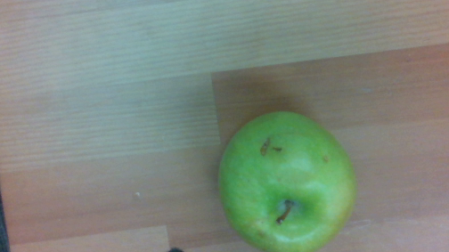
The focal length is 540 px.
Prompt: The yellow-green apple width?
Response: 66 millimetres

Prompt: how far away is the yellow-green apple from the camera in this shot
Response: 248 millimetres

